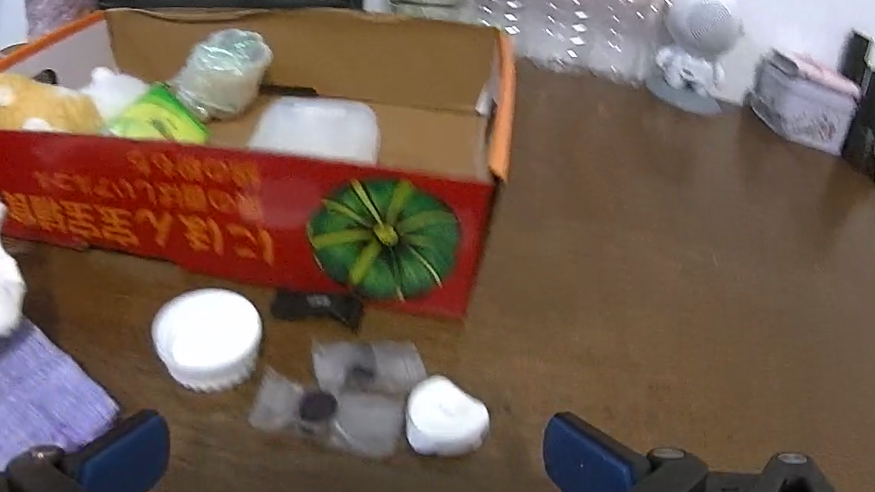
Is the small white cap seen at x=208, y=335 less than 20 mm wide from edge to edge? No
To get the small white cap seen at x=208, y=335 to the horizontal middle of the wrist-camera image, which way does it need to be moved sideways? Right
